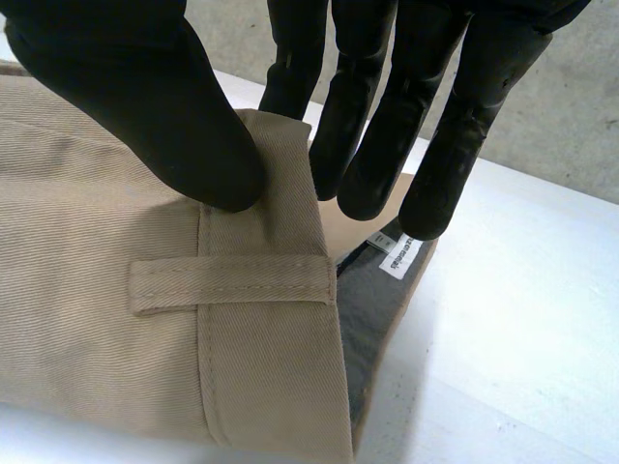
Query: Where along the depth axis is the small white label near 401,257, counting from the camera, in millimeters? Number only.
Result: 279
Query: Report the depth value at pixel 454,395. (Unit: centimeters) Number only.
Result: 17.9
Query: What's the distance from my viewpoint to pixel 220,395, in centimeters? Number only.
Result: 10.5
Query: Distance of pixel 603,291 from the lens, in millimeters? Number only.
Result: 312
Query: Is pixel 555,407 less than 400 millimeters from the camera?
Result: Yes.
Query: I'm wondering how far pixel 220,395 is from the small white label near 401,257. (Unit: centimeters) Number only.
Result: 20.0
